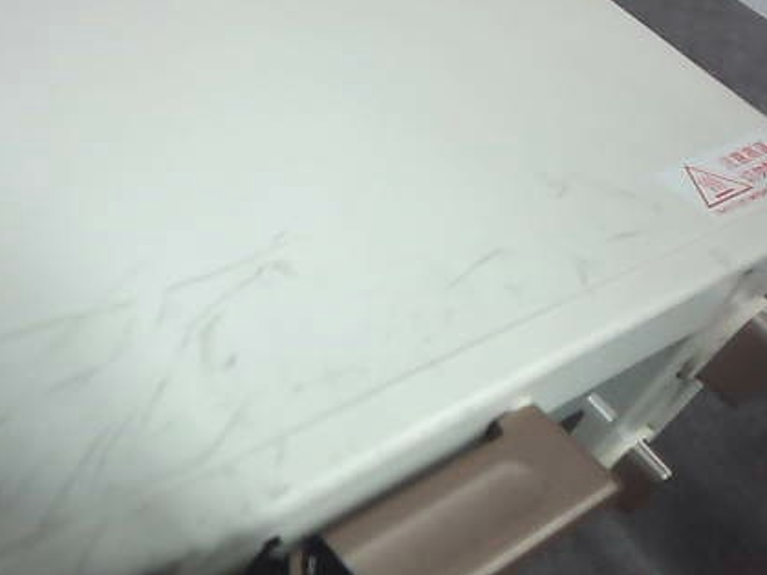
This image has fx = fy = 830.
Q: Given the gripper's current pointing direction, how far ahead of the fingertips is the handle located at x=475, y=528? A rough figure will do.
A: 3 centimetres.
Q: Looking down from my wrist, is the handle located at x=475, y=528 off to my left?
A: No.
